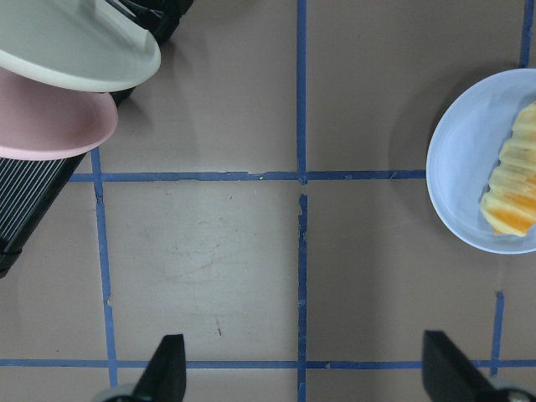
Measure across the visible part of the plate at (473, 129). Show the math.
Physical size ≈ 18.5 cm
Edges: (481, 81), (481, 249)
Size in the image = 249 − 81 = 168 px
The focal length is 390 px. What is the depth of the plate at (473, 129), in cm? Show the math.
Depth = focal length × physical size / size in the image = 390 × 18.5 / 168 = 42.9 cm
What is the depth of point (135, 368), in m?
0.498
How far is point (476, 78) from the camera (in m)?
0.431
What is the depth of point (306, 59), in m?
0.431
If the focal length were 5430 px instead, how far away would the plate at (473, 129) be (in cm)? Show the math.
Depth = focal length × physical size / size in the image = 5430 × 18.5 / 168 = 597.9 cm
